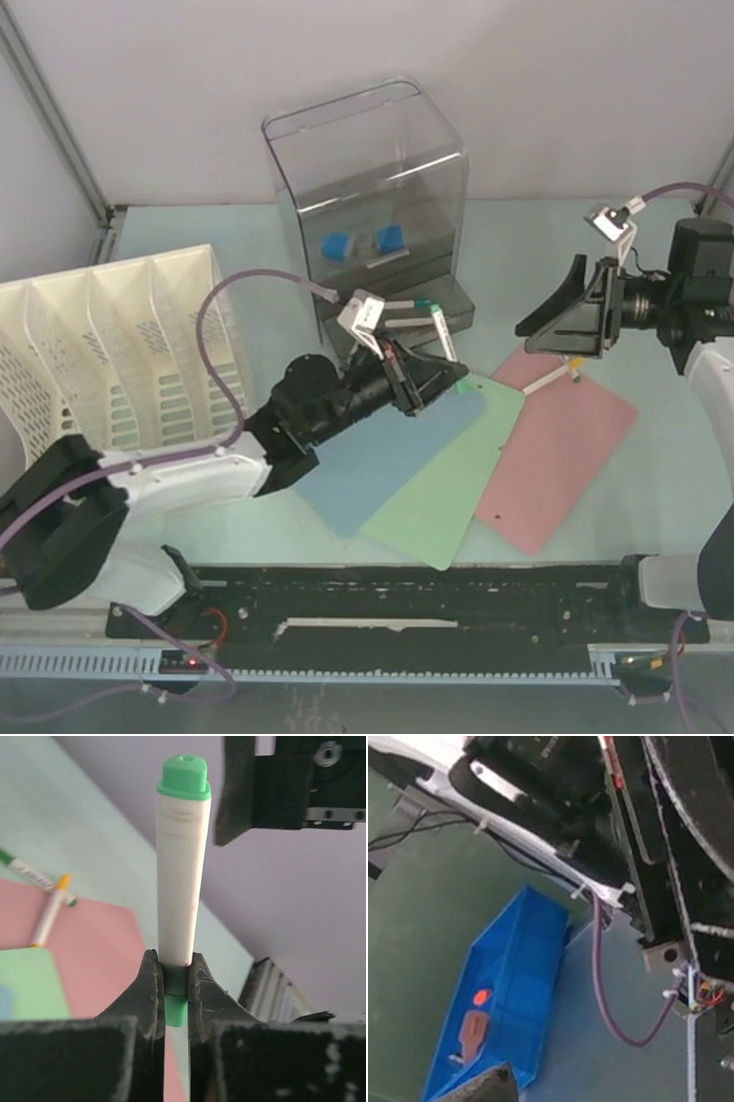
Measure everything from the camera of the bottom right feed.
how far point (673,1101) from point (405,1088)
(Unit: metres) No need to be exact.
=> 1.34m.
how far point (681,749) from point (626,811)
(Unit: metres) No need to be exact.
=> 0.04m.
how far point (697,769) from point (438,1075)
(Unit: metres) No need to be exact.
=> 0.89m.
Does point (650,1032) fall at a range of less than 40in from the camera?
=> Yep.
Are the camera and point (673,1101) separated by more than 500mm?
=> Yep.
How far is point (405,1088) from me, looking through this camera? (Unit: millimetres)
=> 1898mm.
